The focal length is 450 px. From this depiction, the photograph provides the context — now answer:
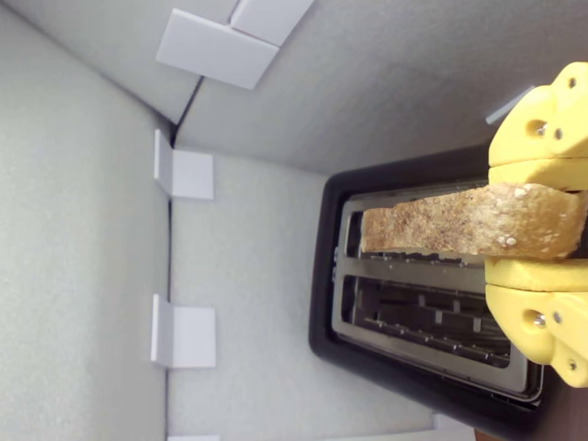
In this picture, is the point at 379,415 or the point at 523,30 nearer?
the point at 523,30

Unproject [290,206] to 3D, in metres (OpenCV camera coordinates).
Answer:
(-0.004, -0.020, 0.669)

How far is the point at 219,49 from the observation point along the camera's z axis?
0.456m

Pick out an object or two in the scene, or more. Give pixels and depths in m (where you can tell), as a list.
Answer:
- bread (467, 230)
- black toaster (323, 269): 0.541 m

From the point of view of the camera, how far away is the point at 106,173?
0.464 m

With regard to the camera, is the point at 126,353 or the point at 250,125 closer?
the point at 126,353

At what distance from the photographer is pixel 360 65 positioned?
20.08 inches

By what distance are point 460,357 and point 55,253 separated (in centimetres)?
35.4

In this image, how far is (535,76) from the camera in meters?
0.549

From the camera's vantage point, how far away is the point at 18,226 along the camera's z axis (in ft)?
1.170

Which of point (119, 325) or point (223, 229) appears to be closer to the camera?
point (119, 325)

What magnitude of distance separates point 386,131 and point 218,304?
1.045ft

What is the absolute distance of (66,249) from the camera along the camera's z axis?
0.396 m

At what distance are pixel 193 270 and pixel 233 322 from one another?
0.084 m

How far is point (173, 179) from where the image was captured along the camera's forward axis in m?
0.590

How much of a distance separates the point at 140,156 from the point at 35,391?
286 millimetres

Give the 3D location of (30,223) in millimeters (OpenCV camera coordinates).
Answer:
(-224, 3, 367)

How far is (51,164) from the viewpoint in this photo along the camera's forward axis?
1.318 ft
